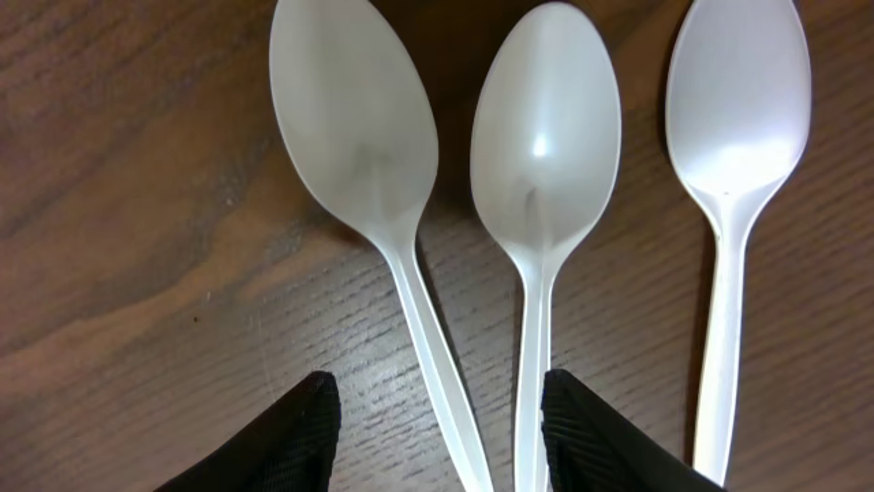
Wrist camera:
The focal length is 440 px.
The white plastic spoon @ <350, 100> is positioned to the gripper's left.
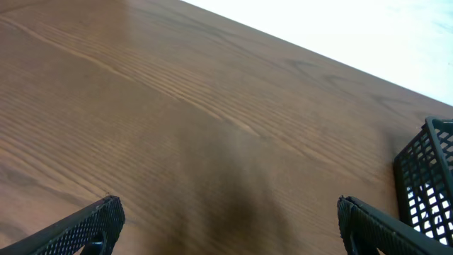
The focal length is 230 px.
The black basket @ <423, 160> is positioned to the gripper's right.
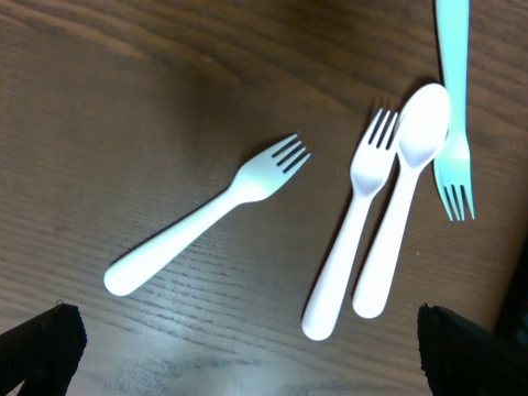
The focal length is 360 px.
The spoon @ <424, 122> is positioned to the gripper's right.
